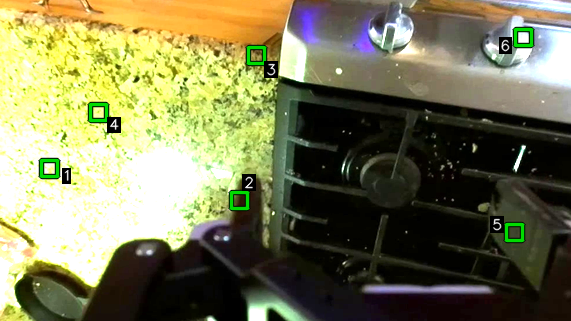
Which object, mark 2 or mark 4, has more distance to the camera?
mark 4

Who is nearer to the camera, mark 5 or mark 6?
mark 5

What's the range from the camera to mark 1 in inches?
28.6 inches

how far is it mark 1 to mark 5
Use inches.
29.5 inches

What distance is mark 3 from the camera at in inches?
21.3 inches

